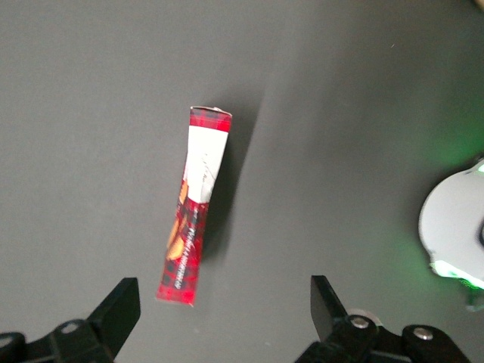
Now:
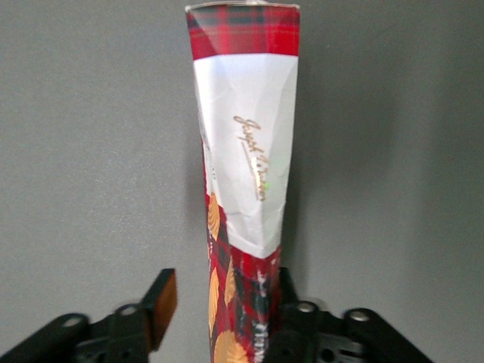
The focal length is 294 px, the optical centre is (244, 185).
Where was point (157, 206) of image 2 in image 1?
[153, 181]
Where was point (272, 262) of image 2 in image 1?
[198, 208]
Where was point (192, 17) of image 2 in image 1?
[192, 110]
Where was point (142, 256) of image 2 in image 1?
[137, 207]
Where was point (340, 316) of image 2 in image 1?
[243, 271]
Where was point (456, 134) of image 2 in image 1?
[326, 181]
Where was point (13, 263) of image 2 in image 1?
[65, 194]
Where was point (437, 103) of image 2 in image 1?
[318, 161]
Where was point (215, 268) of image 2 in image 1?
[176, 220]
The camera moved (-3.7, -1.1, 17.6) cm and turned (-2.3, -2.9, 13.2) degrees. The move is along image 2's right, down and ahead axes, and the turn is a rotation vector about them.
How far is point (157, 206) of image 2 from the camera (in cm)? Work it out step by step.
Match in image 1: (153, 181)
Lens distortion: small
Corrected for the turn = (153, 181) rotated by (2.3, 2.9, -13.2) degrees = (169, 188)
Disparity in y = 188 - 206 = -18 px
Pixels from centre = 188 - 185 = 3 px
Depth = (focal length × move down - pixels from centre × move ahead) / disparity = (294 × (-1.1) - 3 × 17.6) / (-18) = (-323.4 - 52.8) / (-18) = -376.2 / (-18) = 20.9 cm
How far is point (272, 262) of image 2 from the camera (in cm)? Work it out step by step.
Match in image 1: (198, 208)
Lens distortion: small
Corrected for the turn = (198, 208) rotated by (2.3, 2.9, -13.2) degrees = (218, 204)
Disparity in y = 204 - 262 = -58 px
Pixels from centre = 204 - 185 = 19 px
Depth = (focal length × move down - pixels from centre × move ahead) / disparity = (294 × (-1.1) - 19 × 17.6) / (-58) = (-323.4 - 334.4) / (-58) = -657.8 / (-58) = 11.3 cm
